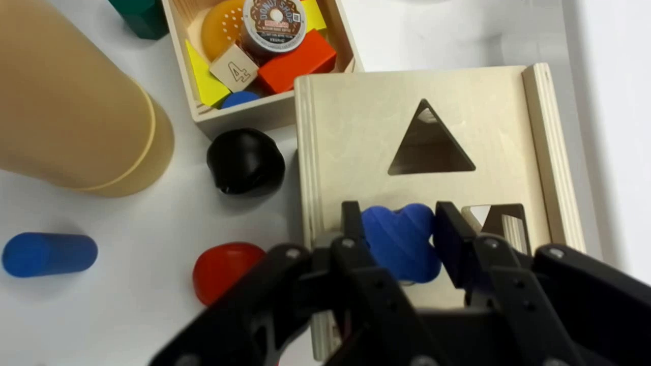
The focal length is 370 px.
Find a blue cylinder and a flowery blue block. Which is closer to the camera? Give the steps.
Blue cylinder: at (50, 254), depth ~ 24.8 cm
Flowery blue block: at (402, 246), depth ~ 16.2 cm
Comparison: 16.2 < 24.8
Answer: flowery blue block
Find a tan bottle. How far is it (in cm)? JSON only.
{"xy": [76, 112], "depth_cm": 19.4}
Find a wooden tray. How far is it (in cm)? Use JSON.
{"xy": [264, 114], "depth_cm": 29.6}
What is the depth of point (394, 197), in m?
0.19
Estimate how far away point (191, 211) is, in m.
0.32
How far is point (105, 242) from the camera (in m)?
0.31
